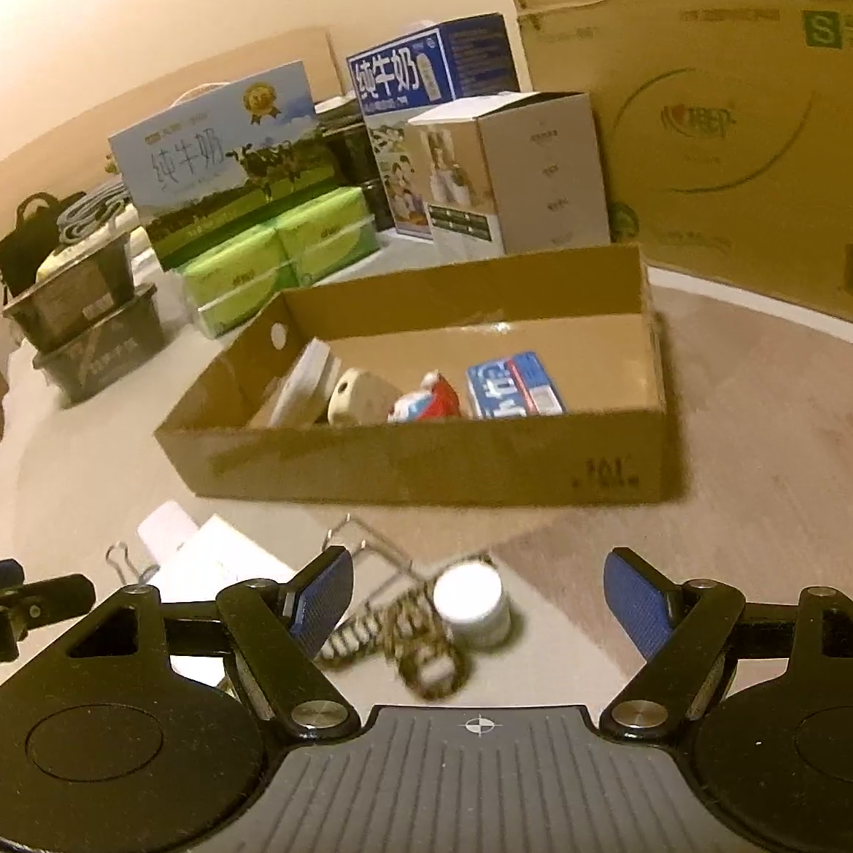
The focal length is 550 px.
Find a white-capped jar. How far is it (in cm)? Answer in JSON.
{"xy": [473, 604], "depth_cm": 22.7}
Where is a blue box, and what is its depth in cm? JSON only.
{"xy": [517, 385], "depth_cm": 34.2}
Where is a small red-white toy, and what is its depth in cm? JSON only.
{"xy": [426, 400], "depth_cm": 32.8}
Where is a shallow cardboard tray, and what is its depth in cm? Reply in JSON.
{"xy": [422, 462], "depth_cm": 29.6}
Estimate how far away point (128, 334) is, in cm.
60.1
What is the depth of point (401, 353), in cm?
47.0
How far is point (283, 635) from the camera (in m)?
0.075
